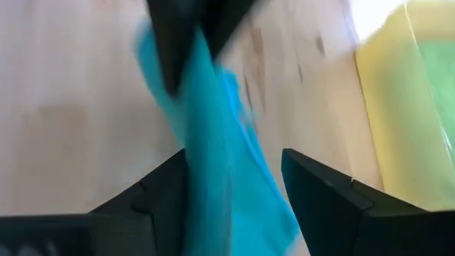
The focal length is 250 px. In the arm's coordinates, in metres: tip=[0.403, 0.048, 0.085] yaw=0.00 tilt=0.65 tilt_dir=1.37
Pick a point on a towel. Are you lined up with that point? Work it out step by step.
Towel: at (214, 125)
Where the gripper would land if lowered vertically: (215, 173)
Gap right in the picture ≈ -0.017 m
Gap up in the picture ≈ 0.009 m
Picture right, in the arm's axes = (cos(yaw), sin(yaw)) = (cos(0.00), sin(0.00)) = (1.000, 0.000)
Picture up, in the arm's axes = (-sin(yaw), cos(yaw)) = (0.000, 1.000)
Move = gap right × picture right + gap up × picture up = -0.017 × (1.000, 0.000) + 0.009 × (0.000, 1.000) = (-0.017, 0.009) m
Goal = tip + move = (0.403, 0.048) + (-0.017, 0.009) = (0.386, 0.057) m
Distance to move = √((-0.017)² + 0.009²) = 0.019 m
Lined up (within 0.02 m)? 0.019 < 0.02, so yes
